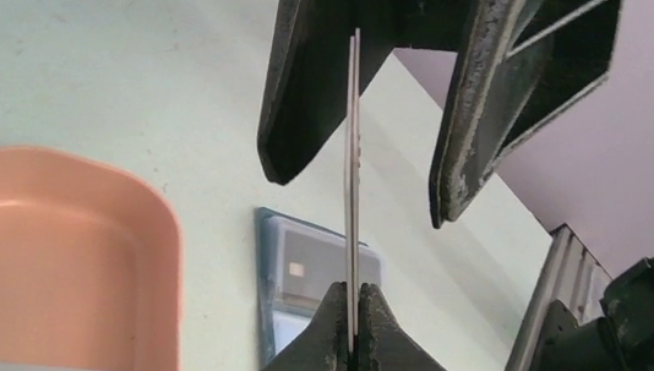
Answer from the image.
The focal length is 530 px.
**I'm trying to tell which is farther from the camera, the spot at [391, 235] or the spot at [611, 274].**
the spot at [611, 274]

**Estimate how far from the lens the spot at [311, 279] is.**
~35.6cm

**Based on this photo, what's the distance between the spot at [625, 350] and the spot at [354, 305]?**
~42.0cm

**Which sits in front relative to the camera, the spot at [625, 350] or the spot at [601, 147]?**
the spot at [625, 350]

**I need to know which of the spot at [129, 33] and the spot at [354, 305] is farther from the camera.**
the spot at [129, 33]

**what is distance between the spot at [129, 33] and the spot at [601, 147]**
~60.8cm

